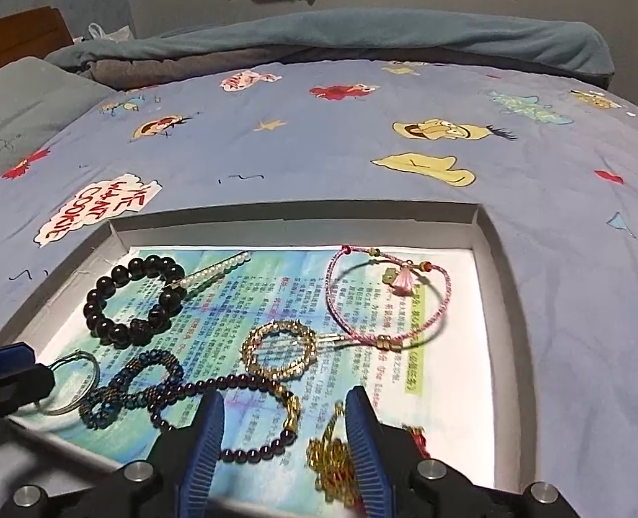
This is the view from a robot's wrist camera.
<question>Okay, point <379, 352> versus point <189, 456>: which one's closer to the camera?</question>
<answer>Point <189, 456>.</answer>
<question>Need depth of point <434, 360> from the camera.</question>
<answer>Approx. 17.5 centimetres.</answer>
<question>how far is it point <588, 270> to point <434, 360></question>
<answer>Approx. 14.5 centimetres.</answer>
<question>the depth at point <299, 7>?</question>
<answer>Approx. 183.4 centimetres.</answer>
